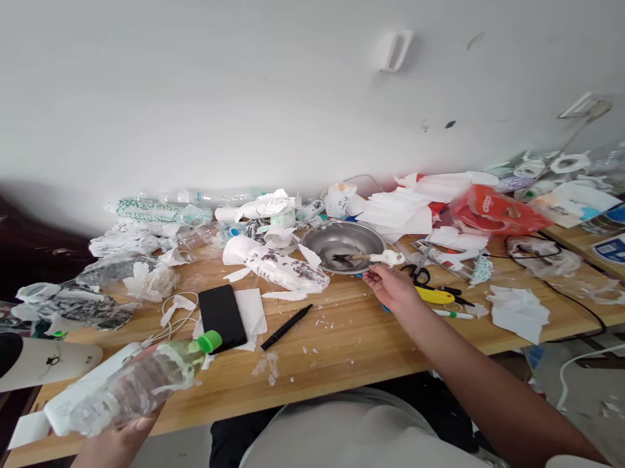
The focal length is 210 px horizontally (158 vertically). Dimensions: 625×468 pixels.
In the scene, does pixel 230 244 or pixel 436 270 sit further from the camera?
pixel 436 270

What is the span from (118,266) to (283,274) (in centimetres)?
40.1

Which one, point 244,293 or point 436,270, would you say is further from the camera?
point 436,270

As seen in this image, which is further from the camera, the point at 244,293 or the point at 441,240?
the point at 441,240

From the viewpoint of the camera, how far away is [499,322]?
1.499 feet

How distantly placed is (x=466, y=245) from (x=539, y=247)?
15.1 cm

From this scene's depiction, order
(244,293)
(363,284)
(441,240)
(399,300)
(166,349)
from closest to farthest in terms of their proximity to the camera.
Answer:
(166,349), (399,300), (244,293), (363,284), (441,240)

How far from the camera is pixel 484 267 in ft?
1.789

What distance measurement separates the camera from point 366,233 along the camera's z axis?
1.741 feet

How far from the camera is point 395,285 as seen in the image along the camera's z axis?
385 millimetres

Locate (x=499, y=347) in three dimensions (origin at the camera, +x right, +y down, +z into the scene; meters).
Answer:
(0.352, 0.290, 0.447)

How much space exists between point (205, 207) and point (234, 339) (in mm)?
453

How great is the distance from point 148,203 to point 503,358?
1.354m

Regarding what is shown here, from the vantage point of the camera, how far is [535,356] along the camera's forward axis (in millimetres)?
1080

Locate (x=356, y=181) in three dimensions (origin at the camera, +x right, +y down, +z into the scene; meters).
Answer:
(0.130, -0.216, 0.655)

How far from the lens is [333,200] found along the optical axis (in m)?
0.594

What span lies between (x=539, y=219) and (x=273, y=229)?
2.257 ft

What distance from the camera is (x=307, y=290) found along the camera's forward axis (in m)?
0.330

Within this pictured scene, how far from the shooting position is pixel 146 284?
38.0cm

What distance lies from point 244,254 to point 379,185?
546 mm

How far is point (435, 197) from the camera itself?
1.859ft

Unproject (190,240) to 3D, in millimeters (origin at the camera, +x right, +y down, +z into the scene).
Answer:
(-339, 22, 531)

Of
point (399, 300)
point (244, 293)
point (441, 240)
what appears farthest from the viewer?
point (441, 240)
